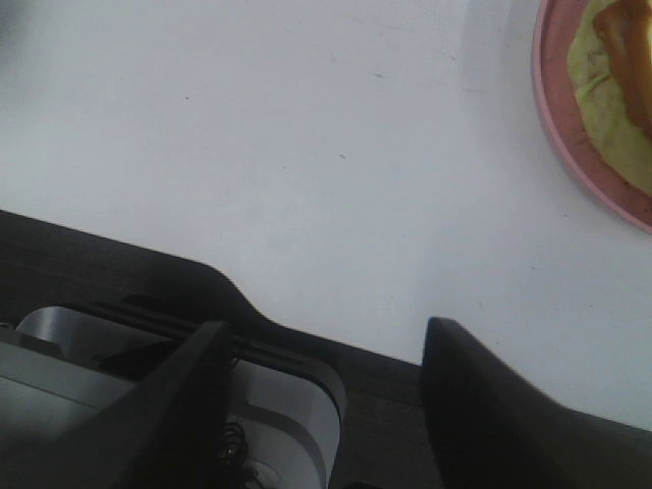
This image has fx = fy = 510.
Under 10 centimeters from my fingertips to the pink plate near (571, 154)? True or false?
false
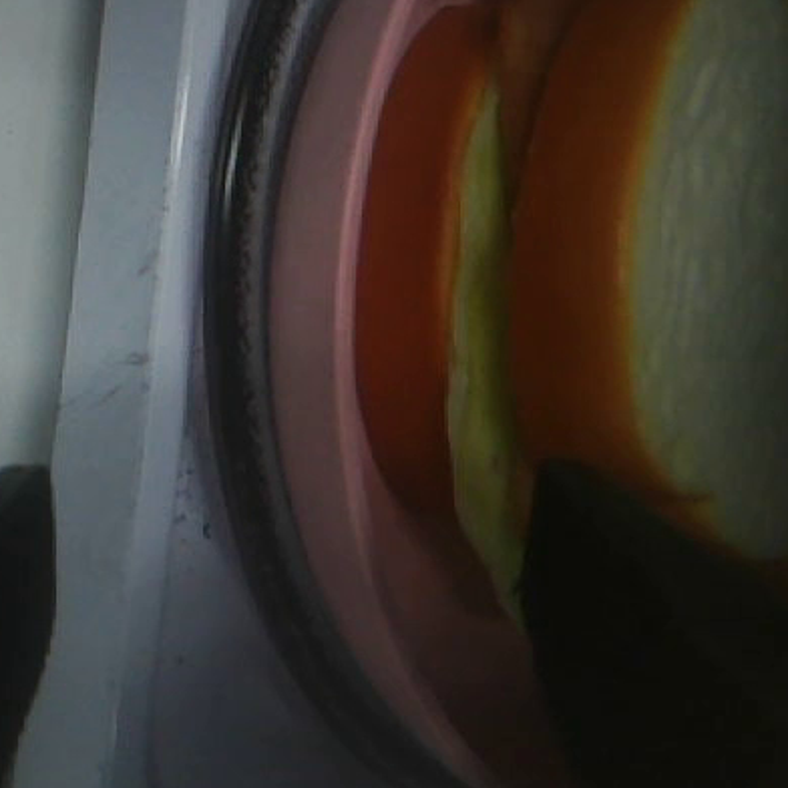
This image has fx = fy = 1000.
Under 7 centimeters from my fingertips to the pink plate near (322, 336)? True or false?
true
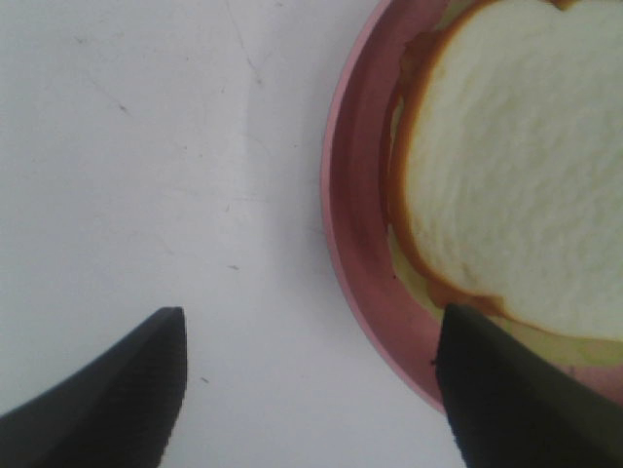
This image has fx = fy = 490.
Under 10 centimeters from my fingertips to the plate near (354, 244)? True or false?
true
